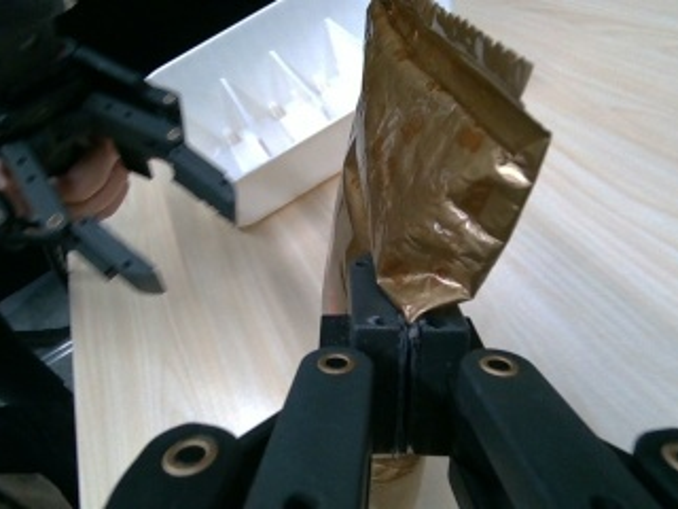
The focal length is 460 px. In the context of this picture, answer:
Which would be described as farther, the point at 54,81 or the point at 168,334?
the point at 168,334

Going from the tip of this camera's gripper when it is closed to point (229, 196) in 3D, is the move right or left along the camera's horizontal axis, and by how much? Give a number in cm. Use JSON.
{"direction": "left", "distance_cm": 6.0}

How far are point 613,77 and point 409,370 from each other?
1.130ft

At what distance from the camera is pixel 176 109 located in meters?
0.229

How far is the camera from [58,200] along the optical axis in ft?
0.641

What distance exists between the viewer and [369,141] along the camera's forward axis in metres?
0.095

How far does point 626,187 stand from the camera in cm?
26.8

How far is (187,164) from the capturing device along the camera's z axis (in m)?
0.213

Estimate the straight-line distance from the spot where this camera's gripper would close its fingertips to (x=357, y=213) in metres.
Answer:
0.018

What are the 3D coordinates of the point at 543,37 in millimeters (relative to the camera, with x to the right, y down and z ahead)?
(174, -185, 387)

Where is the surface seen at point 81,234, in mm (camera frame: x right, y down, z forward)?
(-106, -8, 190)

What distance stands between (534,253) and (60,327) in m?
1.481

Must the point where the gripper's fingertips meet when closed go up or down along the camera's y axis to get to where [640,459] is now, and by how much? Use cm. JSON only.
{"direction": "down", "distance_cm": 1.8}

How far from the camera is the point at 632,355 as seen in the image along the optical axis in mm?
212

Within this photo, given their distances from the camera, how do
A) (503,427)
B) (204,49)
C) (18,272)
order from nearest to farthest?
(503,427), (204,49), (18,272)

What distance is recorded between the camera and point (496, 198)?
73 mm

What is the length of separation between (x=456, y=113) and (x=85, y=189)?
233 millimetres

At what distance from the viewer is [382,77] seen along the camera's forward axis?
92mm

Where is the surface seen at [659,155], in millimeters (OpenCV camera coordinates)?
(194, -59, 273)

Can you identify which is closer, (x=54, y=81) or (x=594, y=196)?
(x=54, y=81)

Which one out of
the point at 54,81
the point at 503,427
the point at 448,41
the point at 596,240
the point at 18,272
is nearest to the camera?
the point at 503,427

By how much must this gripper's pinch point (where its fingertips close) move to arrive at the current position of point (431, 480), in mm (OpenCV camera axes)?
(32, 98, 99)

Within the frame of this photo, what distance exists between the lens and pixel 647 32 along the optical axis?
1.131 feet

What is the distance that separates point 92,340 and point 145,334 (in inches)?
2.03

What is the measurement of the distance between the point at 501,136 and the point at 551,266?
0.208 meters

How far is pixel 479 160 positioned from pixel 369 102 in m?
0.032

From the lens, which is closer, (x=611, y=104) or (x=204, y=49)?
(x=611, y=104)
